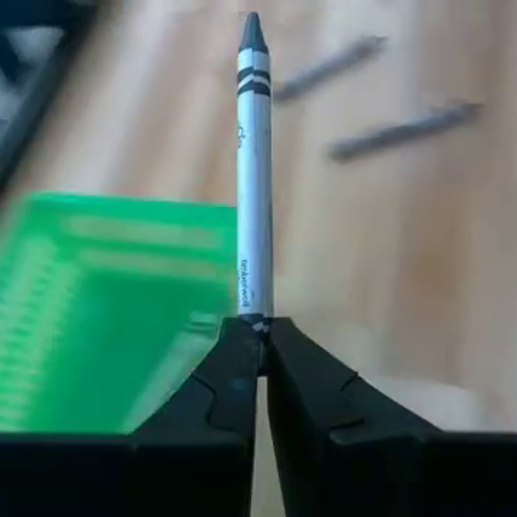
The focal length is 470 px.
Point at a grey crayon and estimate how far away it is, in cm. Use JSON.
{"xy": [447, 117], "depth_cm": 27.2}
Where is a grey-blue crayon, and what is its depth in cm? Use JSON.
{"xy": [254, 108], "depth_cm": 11.0}
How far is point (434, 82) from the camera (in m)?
0.287
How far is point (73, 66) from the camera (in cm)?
35.7
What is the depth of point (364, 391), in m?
0.070
